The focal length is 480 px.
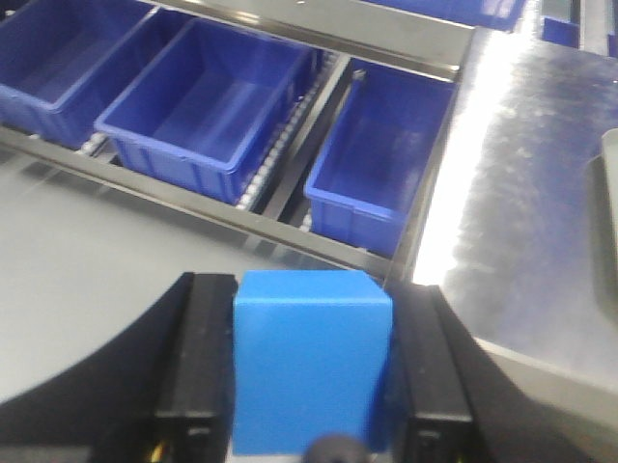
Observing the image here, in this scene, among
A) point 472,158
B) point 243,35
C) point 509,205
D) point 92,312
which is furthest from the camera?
point 243,35

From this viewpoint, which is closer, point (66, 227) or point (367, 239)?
point (367, 239)

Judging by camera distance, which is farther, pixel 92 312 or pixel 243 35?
pixel 243 35

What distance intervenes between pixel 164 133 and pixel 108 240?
1.015 feet

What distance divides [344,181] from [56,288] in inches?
28.04

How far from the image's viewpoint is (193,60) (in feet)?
4.153

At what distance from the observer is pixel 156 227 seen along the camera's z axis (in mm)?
1265

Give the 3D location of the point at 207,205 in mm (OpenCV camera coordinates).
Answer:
(-204, -11, 1084)

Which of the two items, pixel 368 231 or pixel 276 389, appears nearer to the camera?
pixel 276 389

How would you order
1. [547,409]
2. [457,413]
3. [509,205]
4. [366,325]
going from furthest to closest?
1. [509,205]
2. [547,409]
3. [366,325]
4. [457,413]

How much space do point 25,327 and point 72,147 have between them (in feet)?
1.392

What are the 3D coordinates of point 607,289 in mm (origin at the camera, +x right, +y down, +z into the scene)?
(213, 54, 331)

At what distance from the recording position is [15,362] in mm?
998

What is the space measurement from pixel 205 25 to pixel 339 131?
1.578ft

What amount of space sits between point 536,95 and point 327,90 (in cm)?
89.2

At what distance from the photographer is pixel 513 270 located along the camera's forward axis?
0.336m

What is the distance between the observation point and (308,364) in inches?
4.15

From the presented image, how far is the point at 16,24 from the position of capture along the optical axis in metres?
1.206

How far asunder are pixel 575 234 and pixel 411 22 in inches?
16.32

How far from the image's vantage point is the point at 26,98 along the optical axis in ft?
3.447

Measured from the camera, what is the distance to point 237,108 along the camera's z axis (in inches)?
49.71

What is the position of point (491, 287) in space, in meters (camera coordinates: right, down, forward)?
(0.131, 0.052, 0.324)

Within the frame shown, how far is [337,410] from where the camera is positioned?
0.110 metres
